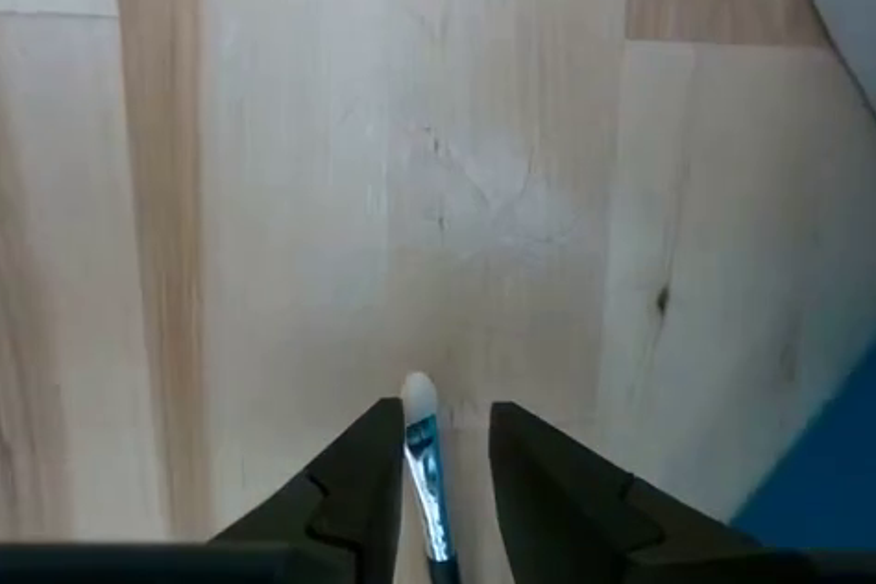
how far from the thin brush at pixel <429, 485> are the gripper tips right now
0.7 inches
